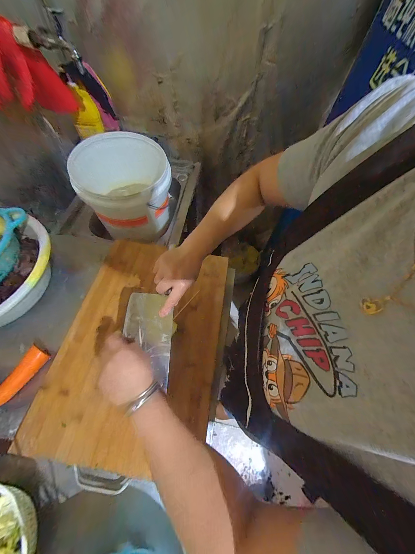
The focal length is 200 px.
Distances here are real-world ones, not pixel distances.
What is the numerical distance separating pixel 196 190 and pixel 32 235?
2.029 feet

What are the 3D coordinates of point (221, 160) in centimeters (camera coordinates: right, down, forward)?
(6.8, -54.2, 92.9)

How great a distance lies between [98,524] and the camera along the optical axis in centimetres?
37.8

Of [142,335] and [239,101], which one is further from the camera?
[239,101]

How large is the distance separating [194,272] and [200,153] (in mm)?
1028

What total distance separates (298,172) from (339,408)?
0.912ft

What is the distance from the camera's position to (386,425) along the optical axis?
0.125m

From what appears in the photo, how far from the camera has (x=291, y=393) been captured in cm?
17.7

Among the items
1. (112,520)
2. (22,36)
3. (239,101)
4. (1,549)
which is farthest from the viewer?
(239,101)

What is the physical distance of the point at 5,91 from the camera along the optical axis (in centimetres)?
67.1

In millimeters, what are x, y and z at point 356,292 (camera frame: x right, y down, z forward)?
(123, 12, 163)

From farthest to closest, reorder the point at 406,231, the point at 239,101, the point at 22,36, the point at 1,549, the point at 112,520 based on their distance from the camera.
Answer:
the point at 239,101
the point at 22,36
the point at 112,520
the point at 1,549
the point at 406,231

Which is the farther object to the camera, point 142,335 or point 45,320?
point 45,320

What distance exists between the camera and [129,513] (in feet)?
1.319

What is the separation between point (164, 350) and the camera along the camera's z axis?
385mm

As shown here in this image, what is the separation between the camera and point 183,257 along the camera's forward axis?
38.5cm

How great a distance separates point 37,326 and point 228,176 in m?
0.927

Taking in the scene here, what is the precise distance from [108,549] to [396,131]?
2.317ft

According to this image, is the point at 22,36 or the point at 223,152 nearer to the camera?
the point at 22,36

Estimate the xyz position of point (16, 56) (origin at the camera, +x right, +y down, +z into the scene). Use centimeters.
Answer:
(-57.7, -66.3, 60.0)

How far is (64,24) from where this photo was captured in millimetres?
557

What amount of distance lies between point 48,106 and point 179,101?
55.4 cm

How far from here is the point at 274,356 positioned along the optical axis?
0.665 ft
